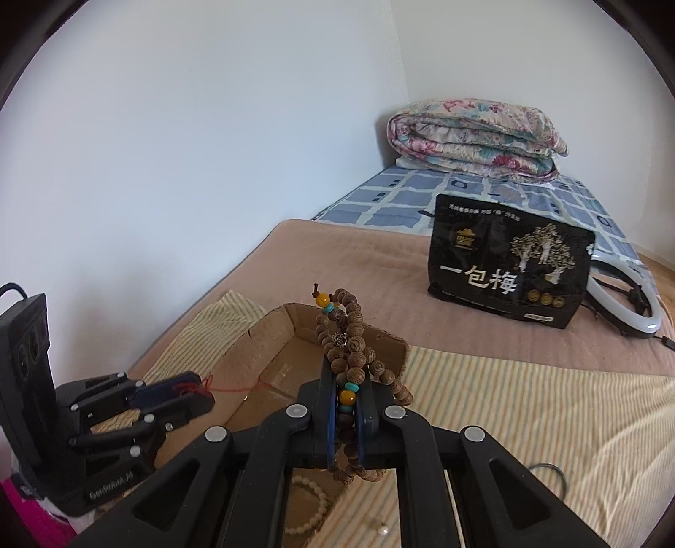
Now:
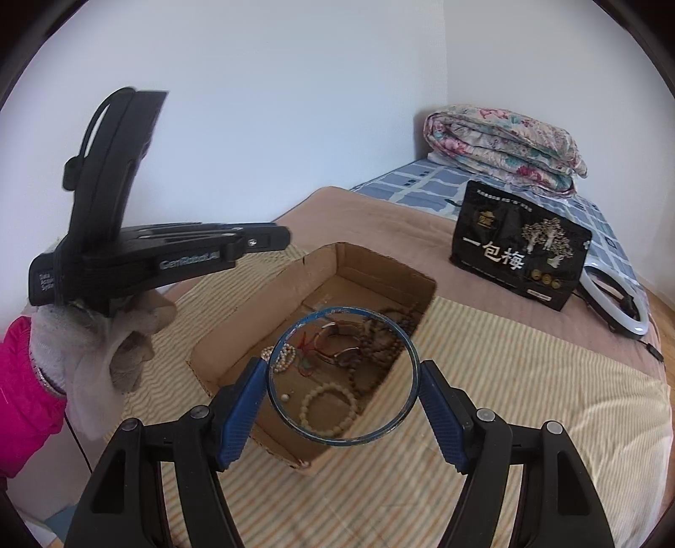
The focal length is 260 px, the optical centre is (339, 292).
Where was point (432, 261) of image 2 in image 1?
[408, 297]
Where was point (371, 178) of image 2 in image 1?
[336, 200]
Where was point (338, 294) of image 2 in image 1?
[298, 362]
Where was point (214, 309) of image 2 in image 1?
hidden
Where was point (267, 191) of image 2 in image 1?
[218, 240]
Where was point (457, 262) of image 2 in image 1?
[438, 293]
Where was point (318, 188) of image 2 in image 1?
[277, 224]
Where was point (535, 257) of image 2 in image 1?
[530, 276]
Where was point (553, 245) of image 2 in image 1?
[550, 256]
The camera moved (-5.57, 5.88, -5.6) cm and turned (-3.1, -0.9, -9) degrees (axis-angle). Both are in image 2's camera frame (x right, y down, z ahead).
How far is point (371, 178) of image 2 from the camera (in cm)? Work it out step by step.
Same point in image 1: (336, 200)
Lens distortion: too large to triangulate
Depth by eye ≈ 84.2 cm
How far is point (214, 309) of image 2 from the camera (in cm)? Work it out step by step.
Same point in image 1: hidden, so can't triangulate
Depth by eye ≈ 36.5 cm
